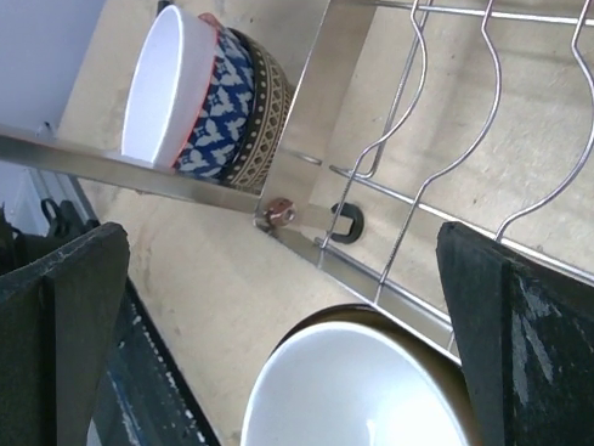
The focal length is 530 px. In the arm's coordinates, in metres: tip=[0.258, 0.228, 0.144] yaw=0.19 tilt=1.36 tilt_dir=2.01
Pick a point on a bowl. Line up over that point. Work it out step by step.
Bowl: pixel (358, 396)
Spot straight below the gripper: (509, 279)
Error right in the picture: about -0.058 m
Error up in the picture: about -0.048 m
Picture right, in the arm's axes = (cos(yaw), sin(yaw)) = (cos(0.19), sin(0.19)) = (0.982, 0.189)
Picture up, in the arm's axes = (-sin(yaw), cos(yaw)) = (-0.189, 0.982)
Move = error right * picture right + error up * picture up = -0.058 * (0.982, 0.189) + (-0.048) * (-0.189, 0.982) = (-0.048, -0.058) m
Goal = tip + move = (0.258, 0.228) + (-0.048, -0.058) = (0.210, 0.170) m
Length of the move = sqrt((-0.048)^2 + (-0.058)^2) = 0.075 m
Lined up already (within 0.02 m)? 0.075 >= 0.02, so no
